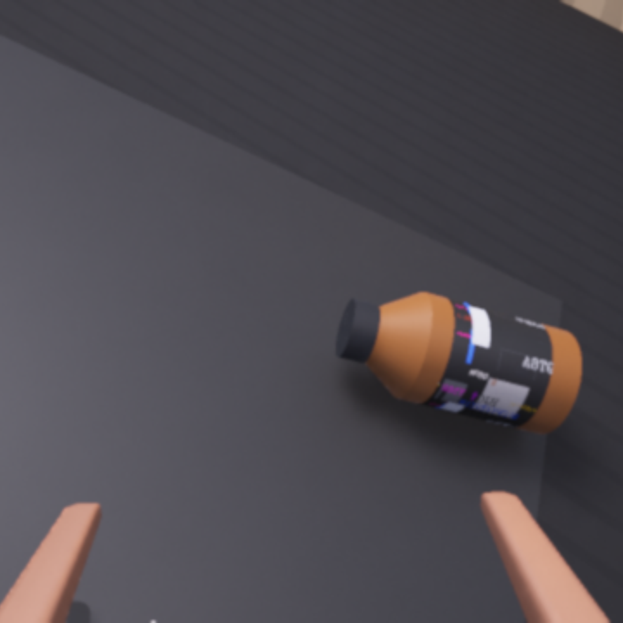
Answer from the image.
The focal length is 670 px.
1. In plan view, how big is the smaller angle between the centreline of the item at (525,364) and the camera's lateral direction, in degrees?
About 4 deg
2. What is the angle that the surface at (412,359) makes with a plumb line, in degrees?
About 25 deg
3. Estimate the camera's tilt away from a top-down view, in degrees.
About 47 deg
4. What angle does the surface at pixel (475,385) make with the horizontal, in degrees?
About 68 deg
